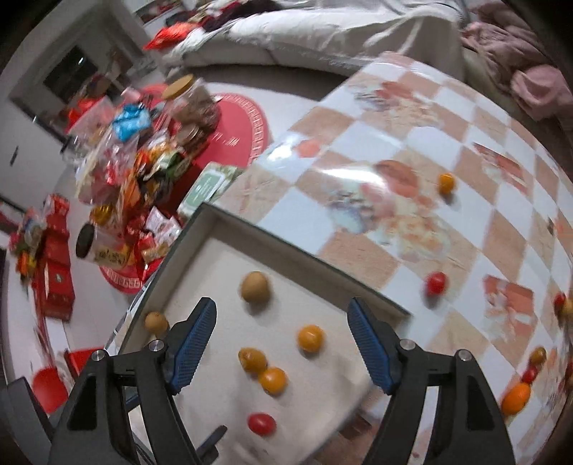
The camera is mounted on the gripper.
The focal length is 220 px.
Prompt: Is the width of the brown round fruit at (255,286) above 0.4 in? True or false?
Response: true

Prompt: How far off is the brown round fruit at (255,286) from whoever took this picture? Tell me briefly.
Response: It's about 6.9 in away.

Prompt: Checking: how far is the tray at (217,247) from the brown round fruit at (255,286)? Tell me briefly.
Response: About 2.7 in, straight-line.

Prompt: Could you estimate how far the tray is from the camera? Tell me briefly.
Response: Depth: 8.6 in.

